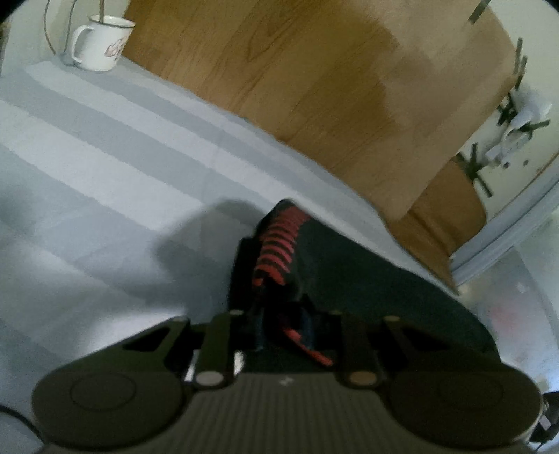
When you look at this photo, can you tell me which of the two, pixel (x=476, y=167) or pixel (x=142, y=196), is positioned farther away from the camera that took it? pixel (x=476, y=167)
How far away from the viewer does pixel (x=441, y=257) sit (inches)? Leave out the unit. 27.6
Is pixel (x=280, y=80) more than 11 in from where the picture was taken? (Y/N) Y
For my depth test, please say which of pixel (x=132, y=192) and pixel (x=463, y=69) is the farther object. pixel (x=463, y=69)
